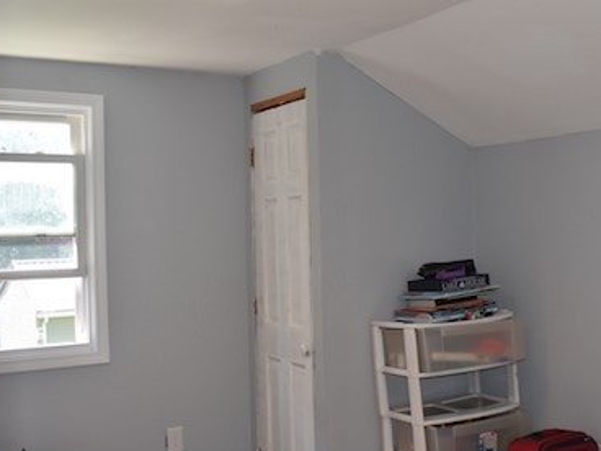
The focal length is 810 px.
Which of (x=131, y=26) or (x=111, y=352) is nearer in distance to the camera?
(x=131, y=26)

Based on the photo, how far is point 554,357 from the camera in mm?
3633

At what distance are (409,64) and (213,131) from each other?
122 centimetres

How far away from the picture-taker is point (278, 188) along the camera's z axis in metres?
4.11

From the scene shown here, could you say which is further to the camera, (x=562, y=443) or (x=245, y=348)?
(x=245, y=348)

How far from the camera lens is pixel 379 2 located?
3.02 meters

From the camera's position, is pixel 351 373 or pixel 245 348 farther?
pixel 245 348

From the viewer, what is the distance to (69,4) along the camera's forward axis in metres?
3.06

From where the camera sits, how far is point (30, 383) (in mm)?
3931

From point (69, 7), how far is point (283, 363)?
1957 mm

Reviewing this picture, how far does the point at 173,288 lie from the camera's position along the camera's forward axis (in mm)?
4262

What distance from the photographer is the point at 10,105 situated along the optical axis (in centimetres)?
395

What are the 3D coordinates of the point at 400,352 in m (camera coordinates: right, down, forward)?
(0.46, 0.58, 3.66)

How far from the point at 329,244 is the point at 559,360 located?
118 cm

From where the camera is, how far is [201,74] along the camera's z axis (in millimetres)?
4336

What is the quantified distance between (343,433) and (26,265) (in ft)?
5.64

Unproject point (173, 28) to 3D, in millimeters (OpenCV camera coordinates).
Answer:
(-513, -805, 3393)

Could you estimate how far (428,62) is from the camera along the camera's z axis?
11.7 feet

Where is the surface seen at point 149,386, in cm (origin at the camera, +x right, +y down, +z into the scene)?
(-76, 82, 418)

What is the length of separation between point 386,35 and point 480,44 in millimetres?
440

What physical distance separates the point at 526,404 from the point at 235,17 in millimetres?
2210
